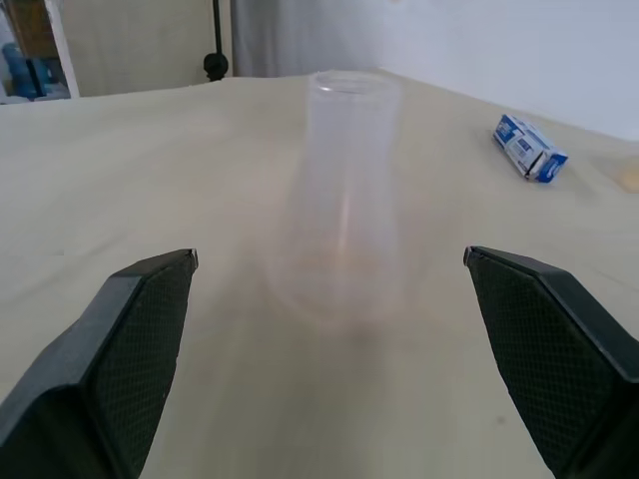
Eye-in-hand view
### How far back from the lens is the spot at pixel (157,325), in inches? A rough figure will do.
3 in

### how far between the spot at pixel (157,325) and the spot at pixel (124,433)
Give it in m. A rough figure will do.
0.02 m

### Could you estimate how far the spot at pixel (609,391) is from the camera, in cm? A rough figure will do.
6 cm

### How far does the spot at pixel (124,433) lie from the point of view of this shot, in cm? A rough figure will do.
6 cm

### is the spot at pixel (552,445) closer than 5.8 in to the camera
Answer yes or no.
yes

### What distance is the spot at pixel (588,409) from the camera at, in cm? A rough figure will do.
6 cm

